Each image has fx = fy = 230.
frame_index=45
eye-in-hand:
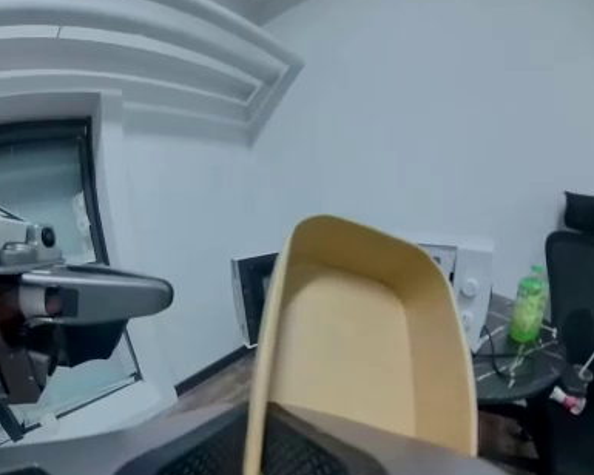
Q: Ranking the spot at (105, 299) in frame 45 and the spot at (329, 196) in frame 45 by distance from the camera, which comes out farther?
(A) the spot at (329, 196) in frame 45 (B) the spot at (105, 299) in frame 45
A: A
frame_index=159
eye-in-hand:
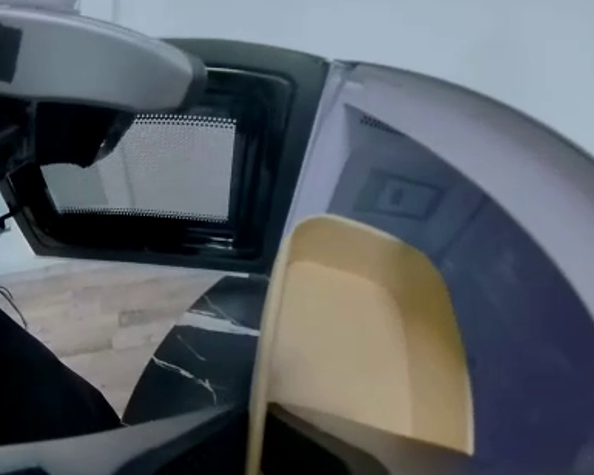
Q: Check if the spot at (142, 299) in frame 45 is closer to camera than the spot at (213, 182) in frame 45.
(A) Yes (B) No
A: A
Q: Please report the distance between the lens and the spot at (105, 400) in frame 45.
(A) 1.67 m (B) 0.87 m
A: B
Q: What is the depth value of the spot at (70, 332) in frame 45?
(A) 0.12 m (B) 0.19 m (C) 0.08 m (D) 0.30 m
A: A
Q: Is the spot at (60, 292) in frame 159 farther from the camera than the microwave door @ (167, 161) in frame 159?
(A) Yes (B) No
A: A
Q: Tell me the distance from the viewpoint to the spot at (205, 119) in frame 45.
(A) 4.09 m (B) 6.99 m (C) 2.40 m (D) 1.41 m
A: D
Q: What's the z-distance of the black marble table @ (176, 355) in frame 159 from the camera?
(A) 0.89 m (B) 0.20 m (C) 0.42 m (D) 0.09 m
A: B
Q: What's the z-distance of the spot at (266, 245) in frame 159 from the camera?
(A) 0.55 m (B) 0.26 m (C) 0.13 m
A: B
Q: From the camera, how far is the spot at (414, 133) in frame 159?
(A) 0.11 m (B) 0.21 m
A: A
